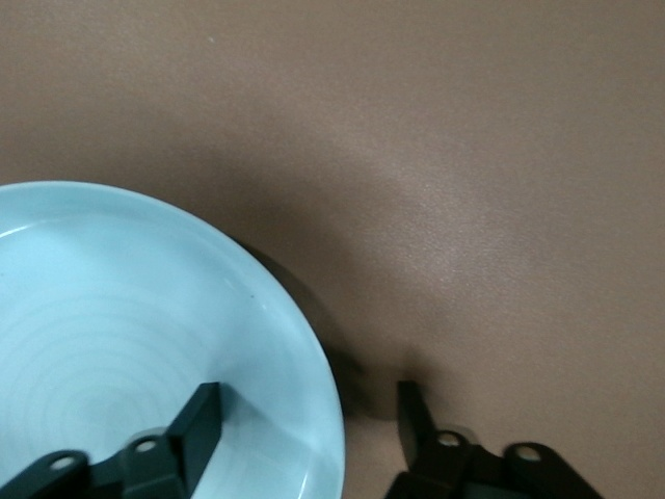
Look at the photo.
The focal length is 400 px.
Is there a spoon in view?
No, there is no spoon in view.
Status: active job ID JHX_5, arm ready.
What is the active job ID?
JHX_5
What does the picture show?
A pale blue plate on a plain brown surface, with two black gripper fingers at the bottom edge.
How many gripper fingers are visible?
Two gripper fingers.
Find the distance between the plate at 124,333 and the camera. No need to be exact. Answer in a sentence.
In this image, the depth of the plate at 124,333 is roughly 15 centimeters.
Let me know the depth of pixel 421,61. No need to be exact. Answer in a sentence.
Pixel 421,61 appears at a camera distance of 14 centimeters.
Determine the distance from pixel 421,61 to pixel 574,482. No need to be exact. Answer in a sentence.
As the crow flies, pixel 421,61 to pixel 574,482 is 13 centimeters.
